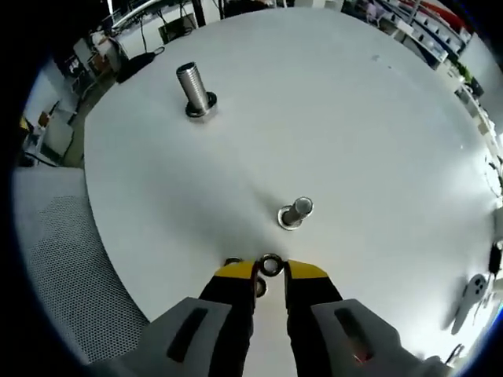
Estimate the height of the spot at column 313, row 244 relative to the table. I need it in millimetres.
roughly 0 mm
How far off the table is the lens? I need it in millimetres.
roughly 133 mm
